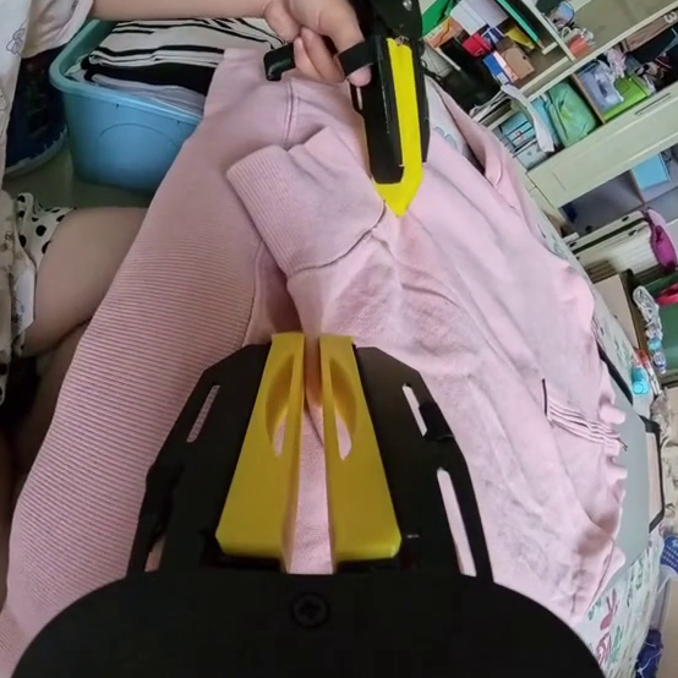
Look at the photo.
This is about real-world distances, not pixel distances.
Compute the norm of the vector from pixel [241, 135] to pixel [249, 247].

roughly 10.9 centimetres

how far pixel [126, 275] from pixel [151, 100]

roughly 49.8 centimetres

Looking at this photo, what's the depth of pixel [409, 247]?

roughly 28.6 centimetres

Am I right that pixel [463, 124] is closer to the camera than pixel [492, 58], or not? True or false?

true

